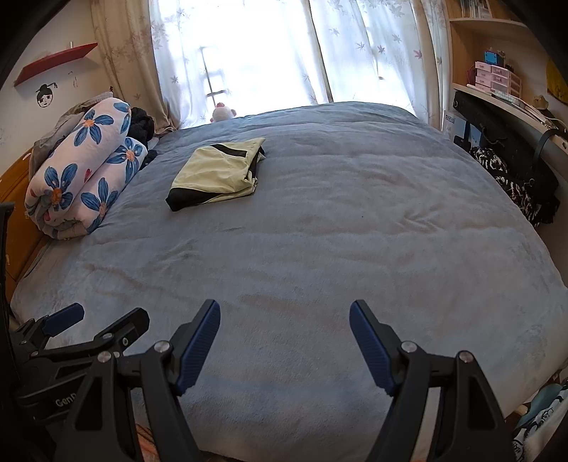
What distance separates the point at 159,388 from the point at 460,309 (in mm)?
377

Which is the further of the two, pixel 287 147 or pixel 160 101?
pixel 160 101

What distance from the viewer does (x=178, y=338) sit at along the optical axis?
83 millimetres

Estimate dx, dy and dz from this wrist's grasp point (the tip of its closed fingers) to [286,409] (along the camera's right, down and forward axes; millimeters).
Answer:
(1, 158, 72)

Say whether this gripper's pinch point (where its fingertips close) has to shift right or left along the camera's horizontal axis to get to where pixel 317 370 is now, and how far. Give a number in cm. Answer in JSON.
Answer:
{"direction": "right", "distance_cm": 3.9}

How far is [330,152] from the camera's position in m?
0.65

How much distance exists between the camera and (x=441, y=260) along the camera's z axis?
0.32 metres

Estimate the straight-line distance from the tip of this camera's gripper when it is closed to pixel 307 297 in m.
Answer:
0.19

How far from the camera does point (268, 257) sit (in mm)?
386

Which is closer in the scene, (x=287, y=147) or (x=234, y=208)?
(x=234, y=208)

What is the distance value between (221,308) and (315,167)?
463 millimetres

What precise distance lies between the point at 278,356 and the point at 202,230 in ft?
1.11

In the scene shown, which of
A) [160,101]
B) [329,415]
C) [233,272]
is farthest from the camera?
[160,101]

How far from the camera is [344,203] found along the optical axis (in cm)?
46.6

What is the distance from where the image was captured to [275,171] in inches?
24.12

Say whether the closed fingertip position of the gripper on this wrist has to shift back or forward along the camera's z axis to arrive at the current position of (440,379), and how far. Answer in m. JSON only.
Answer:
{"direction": "back", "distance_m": 0.071}

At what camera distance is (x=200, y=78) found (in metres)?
1.09

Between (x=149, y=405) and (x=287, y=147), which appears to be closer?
(x=149, y=405)

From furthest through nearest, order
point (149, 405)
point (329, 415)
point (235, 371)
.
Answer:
1. point (235, 371)
2. point (329, 415)
3. point (149, 405)

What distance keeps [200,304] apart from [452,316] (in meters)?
0.41

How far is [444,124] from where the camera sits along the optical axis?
99.5 cm

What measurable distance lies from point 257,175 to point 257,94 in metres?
0.98

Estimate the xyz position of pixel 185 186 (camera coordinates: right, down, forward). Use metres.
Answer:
(-0.292, -0.168, 0.568)

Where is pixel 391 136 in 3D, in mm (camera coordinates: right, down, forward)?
(418, -424, 697)

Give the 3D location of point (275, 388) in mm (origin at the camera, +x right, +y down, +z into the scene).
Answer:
(-12, 177, 223)

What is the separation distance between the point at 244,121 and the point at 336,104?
557 mm

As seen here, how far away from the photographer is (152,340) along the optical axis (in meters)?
0.29
